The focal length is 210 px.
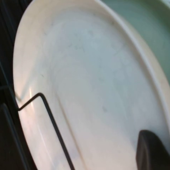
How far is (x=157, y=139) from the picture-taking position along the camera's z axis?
103 mm

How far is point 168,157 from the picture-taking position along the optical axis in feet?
0.287

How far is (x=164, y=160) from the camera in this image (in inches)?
3.37

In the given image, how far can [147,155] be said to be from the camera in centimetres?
9.0

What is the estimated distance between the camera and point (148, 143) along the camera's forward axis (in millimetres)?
99
